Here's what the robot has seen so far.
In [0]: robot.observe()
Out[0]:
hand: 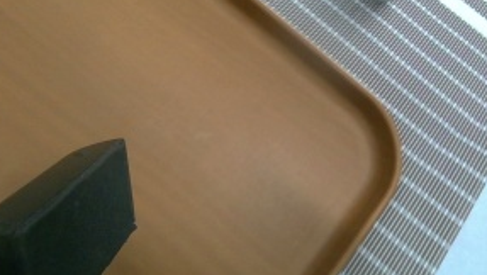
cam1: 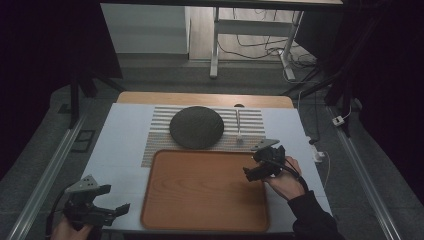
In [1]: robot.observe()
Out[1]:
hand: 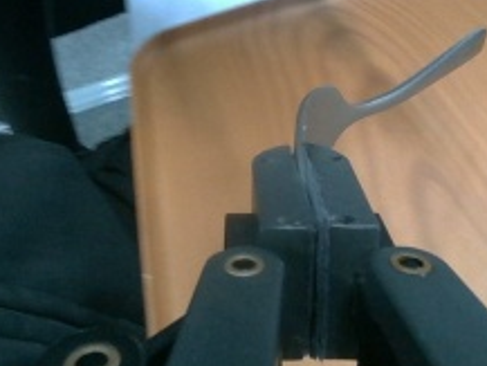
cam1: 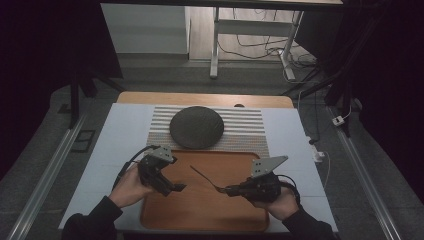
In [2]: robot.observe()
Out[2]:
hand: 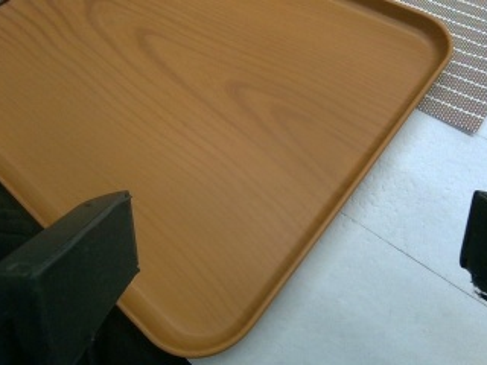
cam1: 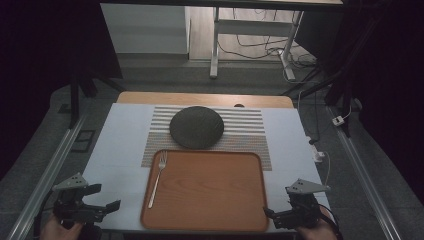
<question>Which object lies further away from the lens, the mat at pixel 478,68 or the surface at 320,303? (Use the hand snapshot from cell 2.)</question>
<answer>the mat at pixel 478,68</answer>
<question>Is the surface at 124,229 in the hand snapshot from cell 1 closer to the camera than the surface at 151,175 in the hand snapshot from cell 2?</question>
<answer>no</answer>
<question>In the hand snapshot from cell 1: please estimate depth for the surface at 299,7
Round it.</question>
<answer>0.34 meters</answer>
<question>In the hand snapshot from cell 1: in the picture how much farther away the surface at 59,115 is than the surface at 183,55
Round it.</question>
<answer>0.19 meters</answer>
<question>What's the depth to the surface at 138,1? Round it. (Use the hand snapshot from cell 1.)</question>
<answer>0.40 meters</answer>
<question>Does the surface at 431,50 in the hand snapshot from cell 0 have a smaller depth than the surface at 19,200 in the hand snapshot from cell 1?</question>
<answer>yes</answer>
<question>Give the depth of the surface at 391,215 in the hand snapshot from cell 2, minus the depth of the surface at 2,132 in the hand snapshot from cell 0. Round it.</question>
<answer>0.03 meters</answer>
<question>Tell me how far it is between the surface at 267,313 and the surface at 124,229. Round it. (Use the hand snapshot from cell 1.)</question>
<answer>0.26 meters</answer>
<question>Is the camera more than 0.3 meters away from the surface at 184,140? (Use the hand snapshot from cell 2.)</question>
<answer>no</answer>
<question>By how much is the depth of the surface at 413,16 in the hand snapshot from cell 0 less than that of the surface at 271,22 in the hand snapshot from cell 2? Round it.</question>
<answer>0.06 meters</answer>
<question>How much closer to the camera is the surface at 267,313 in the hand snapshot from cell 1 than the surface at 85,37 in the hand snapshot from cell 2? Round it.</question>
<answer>0.21 meters</answer>
